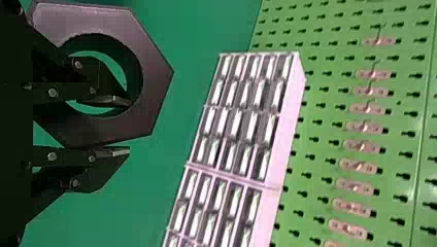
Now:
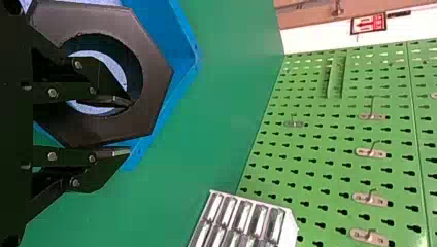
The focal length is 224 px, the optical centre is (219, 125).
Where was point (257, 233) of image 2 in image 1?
[267, 77]
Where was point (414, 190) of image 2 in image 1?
[427, 24]
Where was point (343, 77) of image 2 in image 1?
out of view
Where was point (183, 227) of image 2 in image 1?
[200, 84]
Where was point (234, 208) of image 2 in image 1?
[244, 63]
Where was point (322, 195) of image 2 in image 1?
[329, 47]
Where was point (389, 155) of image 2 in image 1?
out of view
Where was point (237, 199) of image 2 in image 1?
[246, 55]
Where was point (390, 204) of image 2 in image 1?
[398, 42]
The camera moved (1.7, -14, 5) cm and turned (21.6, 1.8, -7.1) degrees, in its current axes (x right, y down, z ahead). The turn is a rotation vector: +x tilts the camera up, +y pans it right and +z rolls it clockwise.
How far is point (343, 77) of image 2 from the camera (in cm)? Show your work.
Same point in image 1: out of view, so can't triangulate
Estimated depth ≈ 91.1 cm
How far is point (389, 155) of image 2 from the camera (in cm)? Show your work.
Same point in image 1: out of view, so can't triangulate
Estimated depth ≈ 66.2 cm
